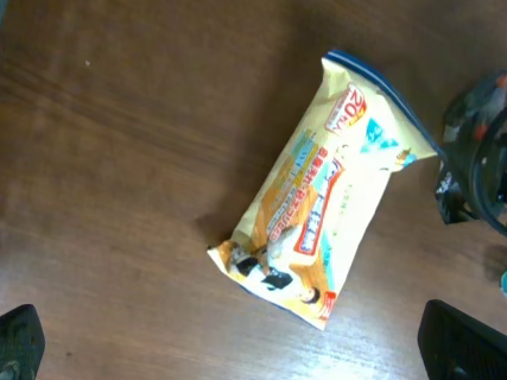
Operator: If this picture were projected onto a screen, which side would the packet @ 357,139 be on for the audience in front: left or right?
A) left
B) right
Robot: B
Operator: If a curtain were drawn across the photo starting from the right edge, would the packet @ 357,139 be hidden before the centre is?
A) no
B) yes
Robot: B
